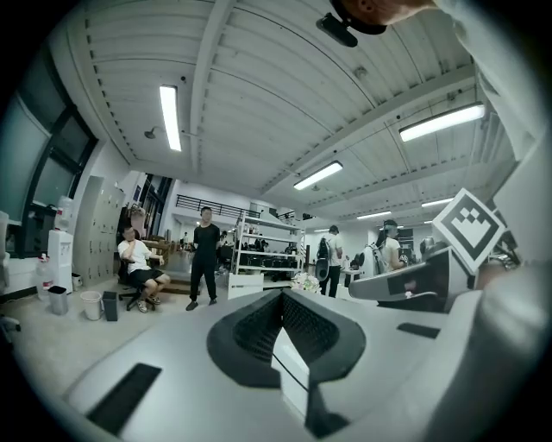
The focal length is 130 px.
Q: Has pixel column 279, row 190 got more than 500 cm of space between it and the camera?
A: nope
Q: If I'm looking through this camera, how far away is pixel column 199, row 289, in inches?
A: around 93.5 in
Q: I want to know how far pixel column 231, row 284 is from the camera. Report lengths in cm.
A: around 113.0 cm
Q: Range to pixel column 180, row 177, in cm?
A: around 279.2 cm
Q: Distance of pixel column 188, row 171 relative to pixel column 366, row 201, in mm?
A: around 5332 mm
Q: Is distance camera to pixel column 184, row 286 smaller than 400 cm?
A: yep
